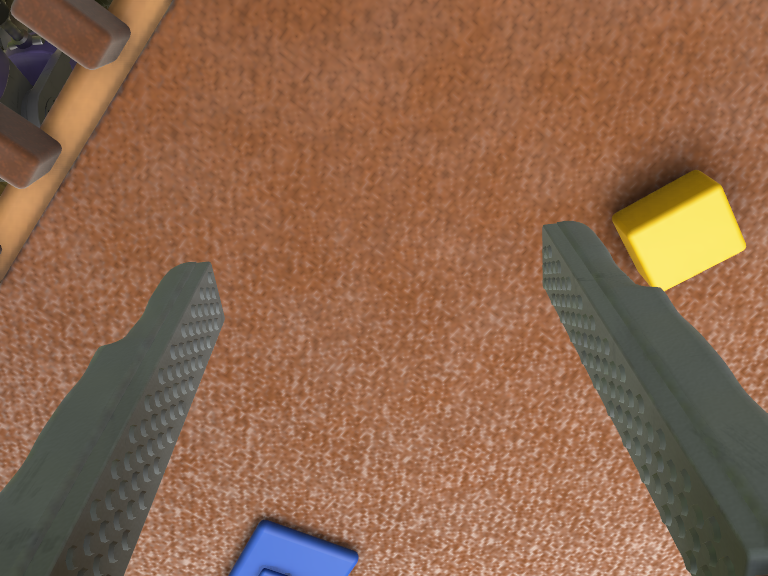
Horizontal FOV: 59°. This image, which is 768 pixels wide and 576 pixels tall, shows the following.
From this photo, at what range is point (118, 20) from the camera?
38.1 cm

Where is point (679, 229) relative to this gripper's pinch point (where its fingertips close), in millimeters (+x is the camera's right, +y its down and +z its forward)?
(178, -31, 233)

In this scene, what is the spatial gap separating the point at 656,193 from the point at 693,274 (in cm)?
5.5

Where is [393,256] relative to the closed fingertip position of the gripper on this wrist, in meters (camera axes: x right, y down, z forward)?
(0.008, -0.017, 0.276)

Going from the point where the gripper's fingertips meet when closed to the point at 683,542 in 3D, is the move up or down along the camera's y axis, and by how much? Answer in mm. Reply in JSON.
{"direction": "down", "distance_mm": 39}

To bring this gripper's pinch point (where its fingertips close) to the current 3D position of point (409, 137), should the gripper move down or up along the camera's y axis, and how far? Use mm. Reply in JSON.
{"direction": "up", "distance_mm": 88}

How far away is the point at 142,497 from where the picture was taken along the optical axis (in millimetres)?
110

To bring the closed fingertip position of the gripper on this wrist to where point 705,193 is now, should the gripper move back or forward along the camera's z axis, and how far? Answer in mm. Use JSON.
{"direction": "forward", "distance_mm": 225}

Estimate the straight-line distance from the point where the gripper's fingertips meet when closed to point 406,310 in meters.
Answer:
0.296

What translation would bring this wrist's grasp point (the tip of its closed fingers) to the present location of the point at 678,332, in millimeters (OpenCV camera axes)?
(51, 11, -55)

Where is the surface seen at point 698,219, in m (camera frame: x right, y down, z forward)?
(0.186, -0.041, 0.399)

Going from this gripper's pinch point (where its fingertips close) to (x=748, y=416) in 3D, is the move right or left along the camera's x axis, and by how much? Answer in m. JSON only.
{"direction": "right", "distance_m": 0.051}

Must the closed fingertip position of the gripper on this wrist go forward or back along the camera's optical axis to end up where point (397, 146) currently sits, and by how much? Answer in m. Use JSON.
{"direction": "forward", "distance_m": 0.243}

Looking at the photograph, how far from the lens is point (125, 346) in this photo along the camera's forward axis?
0.425 feet

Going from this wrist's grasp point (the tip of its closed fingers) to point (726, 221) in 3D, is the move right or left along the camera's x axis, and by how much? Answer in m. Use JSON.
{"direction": "right", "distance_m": 0.205}

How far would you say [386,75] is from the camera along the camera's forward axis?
392mm

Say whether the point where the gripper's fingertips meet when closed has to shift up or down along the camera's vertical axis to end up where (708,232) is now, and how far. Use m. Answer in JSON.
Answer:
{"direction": "up", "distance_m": 0.029}

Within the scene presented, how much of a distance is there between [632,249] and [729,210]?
58mm

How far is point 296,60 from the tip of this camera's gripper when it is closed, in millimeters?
258

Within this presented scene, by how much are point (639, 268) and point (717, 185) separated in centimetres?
6.9
